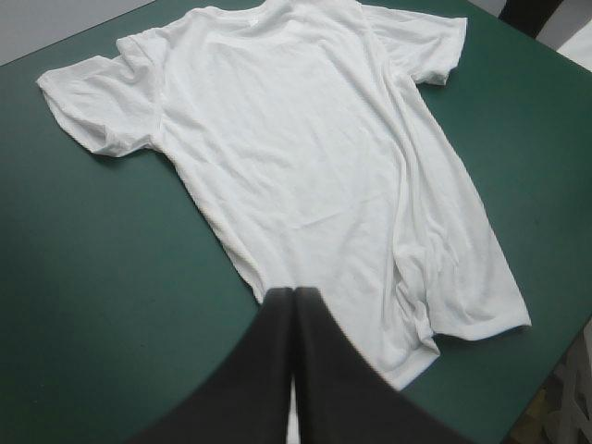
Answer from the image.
(1) Guess how far point column 505, row 67 is from the lens.
A: 333 mm
B: 698 mm
Solution: B
(2) As seen in the photo, which lies farther from the camera: point column 396, row 293 or point column 381, row 86?
A: point column 381, row 86
B: point column 396, row 293
Solution: A
(3) Does point column 499, row 262 lie beyond 1000 mm of the camera?
A: Yes
B: No
Solution: B
(4) Is point column 431, row 83 nearer to the point the photo was taken from than point column 205, row 233?
A: Yes
B: No
Solution: B
(5) Where along the depth axis is point column 92, row 84, counting from the camera?
A: 360 mm
B: 634 mm
Solution: B
(6) How far is point column 505, row 67 from point column 381, row 86?
A: 205 mm
B: 390 mm
C: 107 mm
D: 56 mm
Solution: A
